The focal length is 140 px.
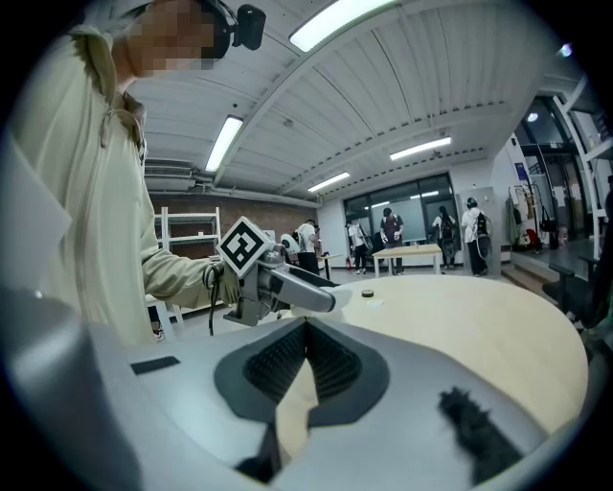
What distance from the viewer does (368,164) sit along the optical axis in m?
3.273

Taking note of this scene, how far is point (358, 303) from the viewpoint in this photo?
1.888 ft

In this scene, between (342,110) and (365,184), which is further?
(365,184)

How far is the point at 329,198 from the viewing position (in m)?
4.929

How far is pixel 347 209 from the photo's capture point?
484.3 cm

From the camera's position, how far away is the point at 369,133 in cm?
217.3

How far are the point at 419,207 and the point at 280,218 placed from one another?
160.68 inches

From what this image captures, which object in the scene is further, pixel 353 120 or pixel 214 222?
pixel 214 222

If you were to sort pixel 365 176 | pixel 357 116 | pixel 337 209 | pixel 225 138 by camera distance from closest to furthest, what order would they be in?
pixel 225 138 < pixel 357 116 < pixel 365 176 < pixel 337 209

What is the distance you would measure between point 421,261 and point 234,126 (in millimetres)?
4850

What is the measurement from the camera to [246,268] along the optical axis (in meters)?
0.190

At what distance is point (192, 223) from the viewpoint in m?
2.593

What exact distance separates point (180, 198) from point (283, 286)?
3702 mm

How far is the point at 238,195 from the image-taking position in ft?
10.382

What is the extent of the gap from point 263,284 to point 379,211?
4.735 metres

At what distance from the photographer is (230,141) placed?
1519mm

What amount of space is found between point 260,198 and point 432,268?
16.109 feet

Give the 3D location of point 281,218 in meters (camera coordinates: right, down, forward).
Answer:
(-0.823, -0.790, 4.302)

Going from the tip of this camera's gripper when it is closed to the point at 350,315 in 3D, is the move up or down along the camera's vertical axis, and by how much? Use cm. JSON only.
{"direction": "down", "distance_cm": 20.9}

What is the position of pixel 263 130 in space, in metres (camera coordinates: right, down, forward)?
(-0.696, -1.778, 1.881)

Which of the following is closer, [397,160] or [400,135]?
[400,135]

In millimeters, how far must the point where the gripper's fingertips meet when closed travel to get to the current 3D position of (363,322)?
424

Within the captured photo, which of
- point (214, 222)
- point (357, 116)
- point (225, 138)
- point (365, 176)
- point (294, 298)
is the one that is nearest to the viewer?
point (294, 298)

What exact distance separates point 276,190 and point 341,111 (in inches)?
112.47

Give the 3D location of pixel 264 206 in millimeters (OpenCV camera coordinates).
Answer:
(-1233, -1067, 3946)

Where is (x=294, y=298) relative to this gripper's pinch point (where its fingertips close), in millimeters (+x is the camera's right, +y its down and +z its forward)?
(-13, 25, 92)

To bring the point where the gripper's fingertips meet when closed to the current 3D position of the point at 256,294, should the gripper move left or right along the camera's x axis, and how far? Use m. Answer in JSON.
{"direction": "left", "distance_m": 0.069}
